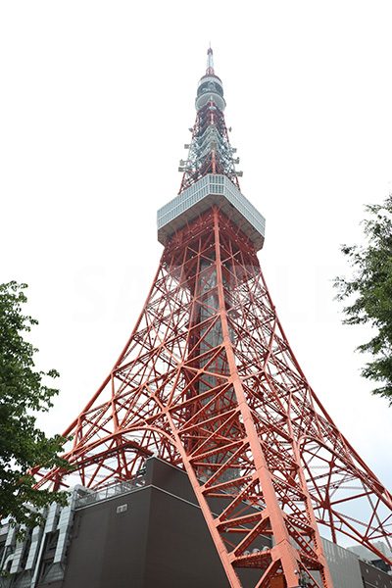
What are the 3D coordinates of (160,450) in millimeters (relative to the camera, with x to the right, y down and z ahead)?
(-1841, 8046, 23734)

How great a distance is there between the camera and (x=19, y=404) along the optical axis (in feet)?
37.1

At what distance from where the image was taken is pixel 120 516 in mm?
16078

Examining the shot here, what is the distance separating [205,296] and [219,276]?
235 centimetres

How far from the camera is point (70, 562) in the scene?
53.8ft

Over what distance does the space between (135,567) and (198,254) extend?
1882 cm

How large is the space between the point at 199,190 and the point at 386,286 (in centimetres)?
2376

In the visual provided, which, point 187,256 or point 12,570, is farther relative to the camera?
point 187,256

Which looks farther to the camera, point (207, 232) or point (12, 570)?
point (207, 232)

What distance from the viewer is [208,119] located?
4262 centimetres

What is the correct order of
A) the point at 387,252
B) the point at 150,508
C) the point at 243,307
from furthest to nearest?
the point at 243,307 → the point at 150,508 → the point at 387,252

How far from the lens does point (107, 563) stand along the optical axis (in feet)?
49.8

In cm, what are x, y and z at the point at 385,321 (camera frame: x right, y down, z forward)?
(399, 59, 971)

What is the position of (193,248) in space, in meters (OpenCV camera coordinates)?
(-0.17, -3.17, 32.06)

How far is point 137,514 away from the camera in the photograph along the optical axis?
51.2 ft

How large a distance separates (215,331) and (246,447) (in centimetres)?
1356

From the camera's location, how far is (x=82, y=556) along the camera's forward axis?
16219 millimetres

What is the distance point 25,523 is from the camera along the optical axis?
11266 millimetres

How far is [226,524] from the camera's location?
1285 centimetres

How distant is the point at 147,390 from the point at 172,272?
10.2 meters

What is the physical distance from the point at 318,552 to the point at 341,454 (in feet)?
37.1

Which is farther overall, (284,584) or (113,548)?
(113,548)

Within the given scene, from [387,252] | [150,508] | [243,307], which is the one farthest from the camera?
[243,307]
